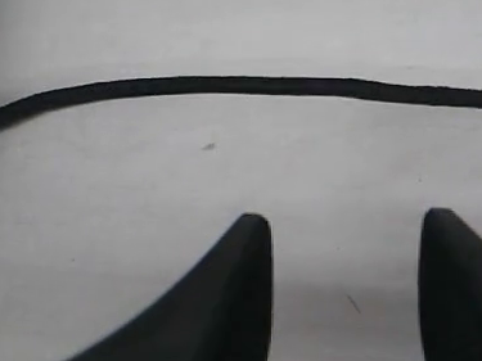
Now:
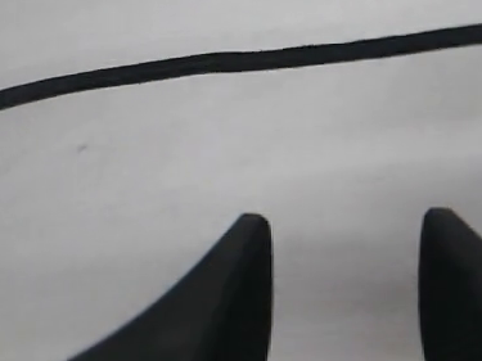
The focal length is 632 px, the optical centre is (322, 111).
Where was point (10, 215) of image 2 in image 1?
[124, 199]
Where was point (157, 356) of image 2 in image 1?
on the gripper
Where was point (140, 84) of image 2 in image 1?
[278, 96]
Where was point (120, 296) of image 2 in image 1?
hidden
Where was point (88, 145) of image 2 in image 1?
[215, 145]
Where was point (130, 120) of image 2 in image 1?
[262, 128]
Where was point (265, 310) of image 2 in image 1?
on the gripper
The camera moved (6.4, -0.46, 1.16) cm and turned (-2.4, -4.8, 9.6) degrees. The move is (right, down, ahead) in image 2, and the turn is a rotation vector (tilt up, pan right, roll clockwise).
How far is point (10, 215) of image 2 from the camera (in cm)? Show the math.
Same point in image 1: (124, 199)
Lens distortion: small
Corrected for the turn = (124, 199) rotated by (2.4, 4.8, -9.6) degrees = (196, 197)
Disparity in x = 196 - 10 = 186 px
Pixels from centre = 196 - 322 = -126 px
Depth = (focal length * move right - pixels from centre * move ahead) / disparity = (632 * 6.4 - (-126) * 1.16) / 186 = (4044.8 - (-146.16)) / 186 = 4190.96 / 186 = 22.5 cm
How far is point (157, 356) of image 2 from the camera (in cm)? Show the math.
Same point in image 1: it moves with the camera, so can't triangulate
Estimated depth ≈ 6.8 cm
